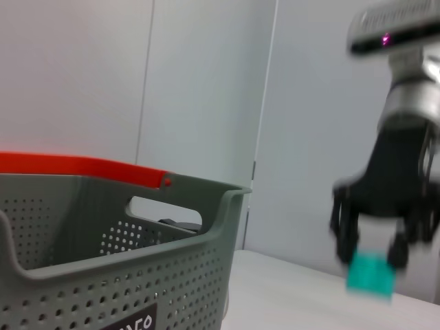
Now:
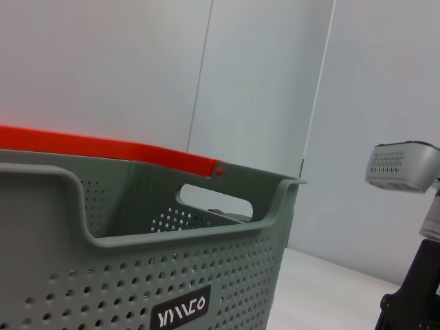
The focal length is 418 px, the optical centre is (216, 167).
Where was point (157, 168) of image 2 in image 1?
[104, 181]
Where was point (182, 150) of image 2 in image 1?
[130, 161]
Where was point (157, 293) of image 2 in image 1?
[99, 317]
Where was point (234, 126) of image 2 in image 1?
[183, 134]
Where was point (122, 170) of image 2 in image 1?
[67, 185]
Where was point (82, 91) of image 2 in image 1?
[20, 106]
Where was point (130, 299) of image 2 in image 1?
[70, 326]
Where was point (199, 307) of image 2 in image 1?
[146, 326]
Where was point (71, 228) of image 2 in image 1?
[1, 263]
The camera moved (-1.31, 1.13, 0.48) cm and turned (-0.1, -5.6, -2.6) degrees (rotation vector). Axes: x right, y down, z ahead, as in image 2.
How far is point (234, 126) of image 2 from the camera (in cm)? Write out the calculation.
Match in image 1: (183, 134)
Lens distortion: small
Corrected for the turn = (183, 134) rotated by (0.1, 5.6, 2.6) degrees = (225, 133)
Disparity in x = 225 - 234 = -9 px, too small to triangulate
Estimated depth: about 72.7 cm
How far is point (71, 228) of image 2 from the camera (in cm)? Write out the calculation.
Match in image 1: (1, 263)
Lens distortion: small
Corrected for the turn = (1, 263) rotated by (0.1, 5.6, 2.6) degrees = (47, 250)
Disparity in x = 47 - 71 = -24 px
Pixels from centre = 47 - 216 = -169 px
Depth = (focal length * move right - pixels from centre * move ahead) / disparity = (418 * (-1.31) - (-169) * 0.48) / (-24) = (-547.58 - (-81.12)) / (-24) = -466.46 / (-24) = 19.4 cm
